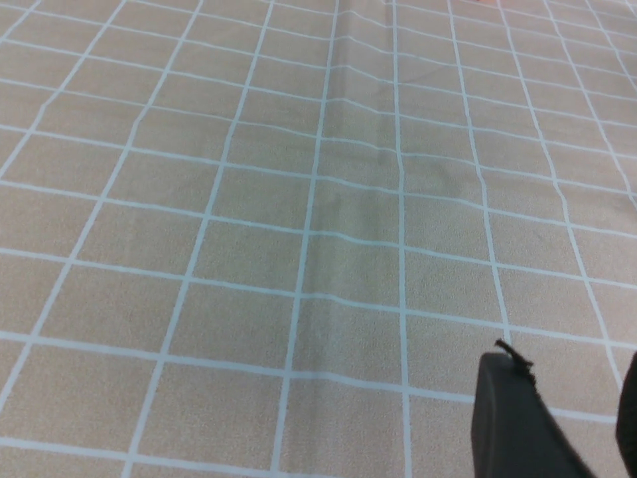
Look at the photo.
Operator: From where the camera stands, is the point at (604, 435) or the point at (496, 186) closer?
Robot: the point at (604, 435)
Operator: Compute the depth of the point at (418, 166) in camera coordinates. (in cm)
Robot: roughly 35.2 centimeters
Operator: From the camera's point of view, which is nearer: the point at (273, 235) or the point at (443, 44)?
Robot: the point at (273, 235)
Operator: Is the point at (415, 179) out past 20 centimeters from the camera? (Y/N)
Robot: Y
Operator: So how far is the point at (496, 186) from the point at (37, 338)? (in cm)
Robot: roughly 25.1 centimeters
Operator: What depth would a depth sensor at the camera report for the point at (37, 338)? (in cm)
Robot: roughly 23.4 centimeters
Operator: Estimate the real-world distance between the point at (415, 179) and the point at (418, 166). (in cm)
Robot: roughly 1.4 centimeters
